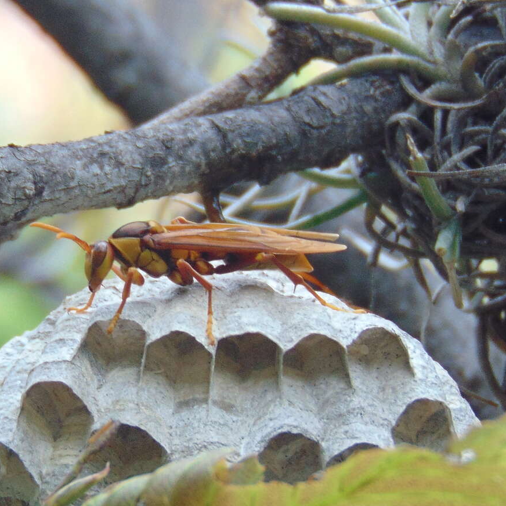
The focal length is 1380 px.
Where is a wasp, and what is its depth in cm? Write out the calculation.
Location: (198, 257)
Endpoints: (32, 224), (343, 250)
Size in the image = √((343 − 32)² + (250 − 224)²) = 312 px
Real size ≈ 2.7 cm
Depth = focal length × real size ÷ size in the image = 1380 × 2.7 ÷ 312 = 11.9 cm
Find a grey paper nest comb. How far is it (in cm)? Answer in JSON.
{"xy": [244, 410], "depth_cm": 11.0}
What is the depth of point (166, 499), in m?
0.088
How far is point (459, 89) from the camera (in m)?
0.129
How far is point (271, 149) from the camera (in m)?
0.120
